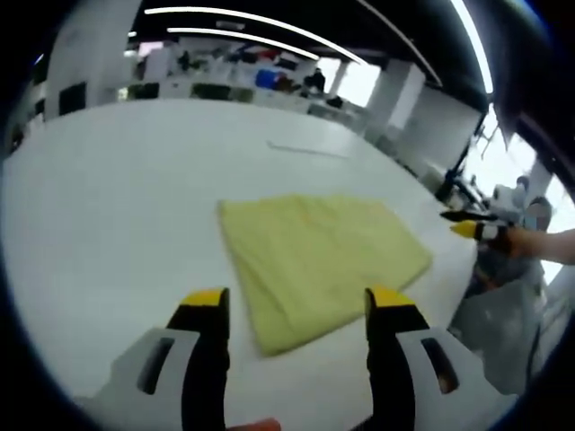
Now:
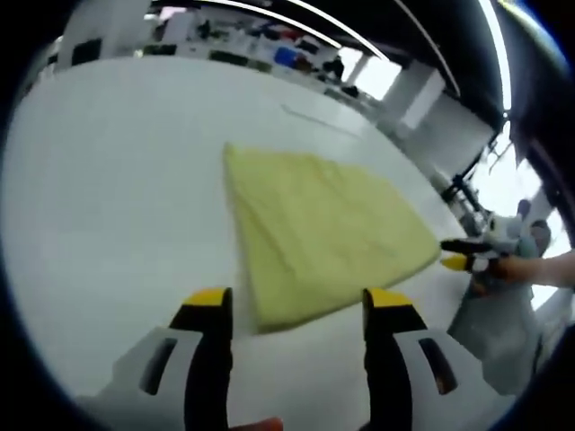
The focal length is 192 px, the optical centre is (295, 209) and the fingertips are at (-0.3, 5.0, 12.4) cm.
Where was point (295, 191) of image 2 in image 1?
[286, 238]
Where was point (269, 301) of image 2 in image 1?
[267, 332]
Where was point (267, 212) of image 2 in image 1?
[262, 264]
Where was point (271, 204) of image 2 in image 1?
[265, 256]
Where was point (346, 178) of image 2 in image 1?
[335, 211]
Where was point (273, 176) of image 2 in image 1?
[265, 228]
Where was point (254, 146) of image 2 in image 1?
[245, 199]
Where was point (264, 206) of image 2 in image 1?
[259, 260]
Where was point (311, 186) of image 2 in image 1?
[300, 229]
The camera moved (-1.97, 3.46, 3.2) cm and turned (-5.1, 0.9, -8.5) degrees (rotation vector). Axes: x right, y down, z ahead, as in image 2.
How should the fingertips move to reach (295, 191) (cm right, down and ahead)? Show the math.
Match in image 1: (286, 238)
Lens distortion: small
With the camera's turn undone = (286, 238) rotated by (5.1, -0.9, 8.5) degrees = (280, 219)
Parallax in y = 219 − 191 = 28 px
Pixels from centre = 219 − 209 = 10 px
Depth = (focal length × move down − pixels from centre × move ahead) / parallax = (192 × 3.46 − 10 × 3.2) / 28 = (664.32 − 32) / 28 = 632.32 / 28 = 22.6 cm
Right of the camera = (x − centre x) × depth / focal length = (295 − 295) × 22.6 / 192 = 0.0 cm
Down from the camera = (y − centre y) × depth / focal length = (191 − 209) × 22.6 / 192 = -2.1 cm
Offset = (right, down, depth) − fingertips = (0.0, -2.1, 22.6) − (-0.3, 5.0, 12.4) = (0.3, -7.1, 10.2) cm
Between the fingers? no
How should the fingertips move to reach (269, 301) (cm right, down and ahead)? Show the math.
Match in image 1: (267, 332)
Lens distortion: too large to triangulate
Depth by eye ≈ 12.7 cm
Right of the camera ≈ -1.9 cm
Down from the camera ≈ 6.7 cm
Offset = (right, down, depth) − fingertips = (-1.9, 6.7, 12.7) − (-0.3, 5.0, 12.4) = (-1.6, 1.7, 0.3) cm
Between the fingers? maybe
